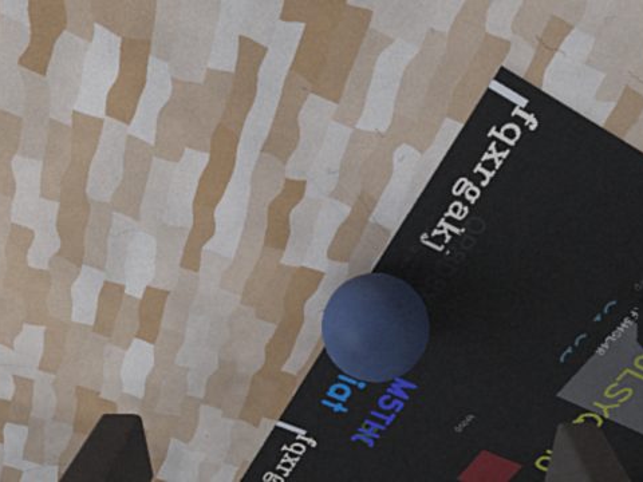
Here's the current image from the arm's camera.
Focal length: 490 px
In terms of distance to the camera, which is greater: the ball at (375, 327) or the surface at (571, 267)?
The surface at (571, 267) is further away.
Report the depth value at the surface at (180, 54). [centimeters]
Close to 16cm.
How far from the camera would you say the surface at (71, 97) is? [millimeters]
Roughly 171mm from the viewpoint.
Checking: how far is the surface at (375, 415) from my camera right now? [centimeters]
I'd say 23cm.
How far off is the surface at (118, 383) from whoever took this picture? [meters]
Roughly 0.23m.
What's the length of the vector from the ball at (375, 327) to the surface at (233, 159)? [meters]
Best guess: 0.08m.
